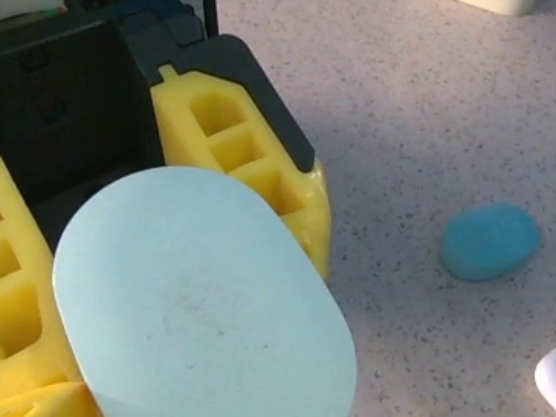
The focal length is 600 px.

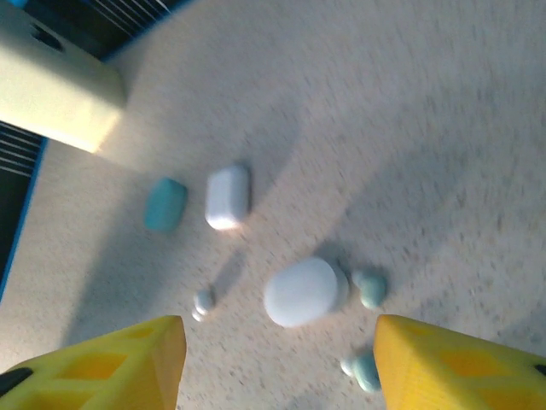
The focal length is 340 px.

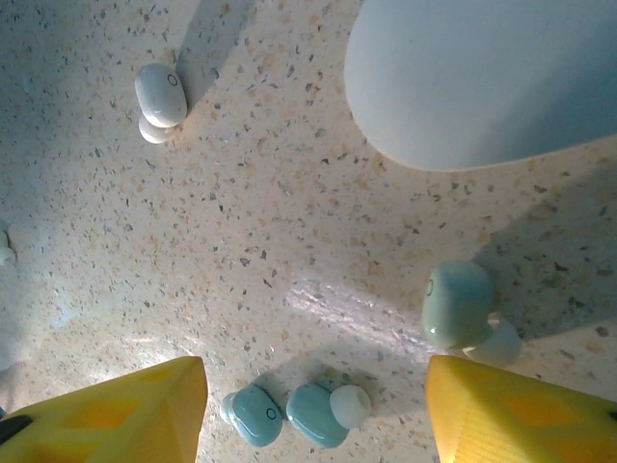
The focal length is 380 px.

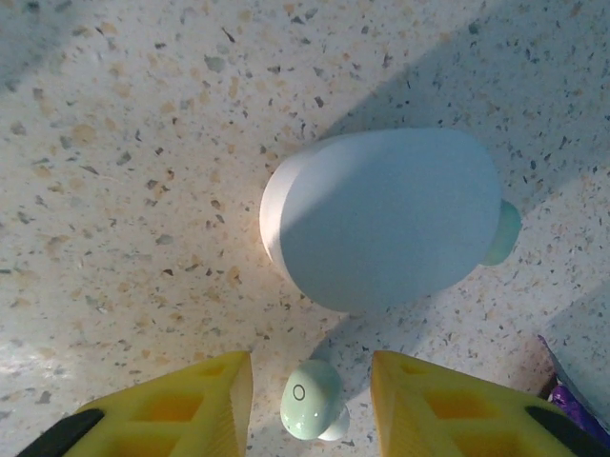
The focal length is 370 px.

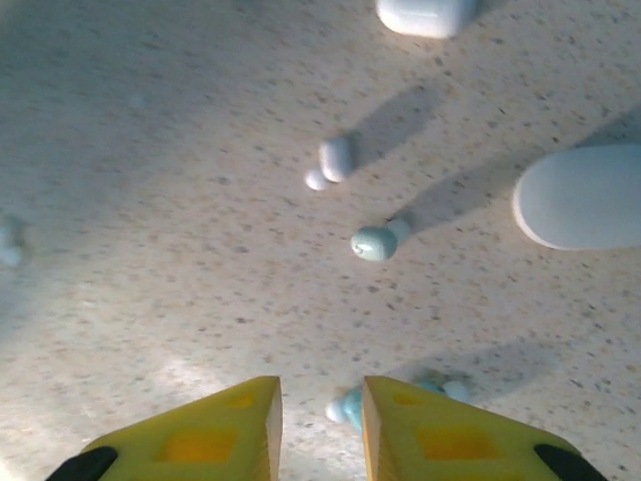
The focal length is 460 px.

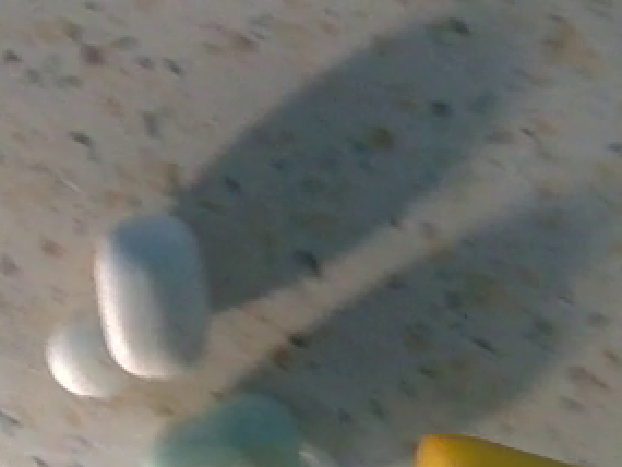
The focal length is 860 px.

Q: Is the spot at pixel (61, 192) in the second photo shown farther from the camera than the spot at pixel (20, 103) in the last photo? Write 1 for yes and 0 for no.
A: 1
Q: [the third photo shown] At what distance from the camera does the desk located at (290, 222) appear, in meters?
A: 0.121 metres.
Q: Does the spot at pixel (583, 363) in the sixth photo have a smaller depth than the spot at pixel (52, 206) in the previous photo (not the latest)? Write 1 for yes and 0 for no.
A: 1
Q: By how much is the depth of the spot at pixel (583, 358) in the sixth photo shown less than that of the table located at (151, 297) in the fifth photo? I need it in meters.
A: 0.128 metres.
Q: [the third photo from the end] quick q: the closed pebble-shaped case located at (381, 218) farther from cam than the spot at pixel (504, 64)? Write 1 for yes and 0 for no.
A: 0
